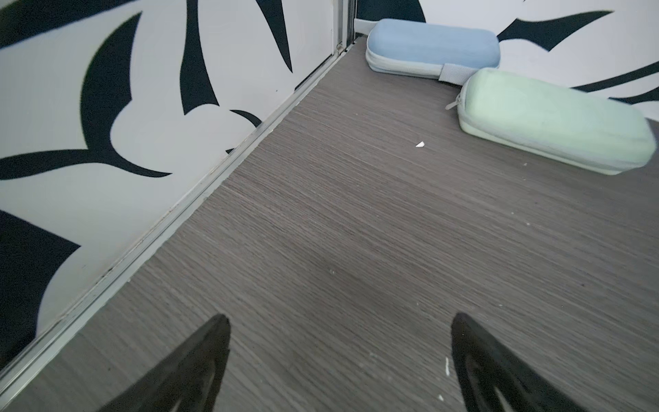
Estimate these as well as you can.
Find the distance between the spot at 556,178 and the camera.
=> around 24.3 cm
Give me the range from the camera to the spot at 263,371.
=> around 15.8 cm
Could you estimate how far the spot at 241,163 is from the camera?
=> around 26.4 cm
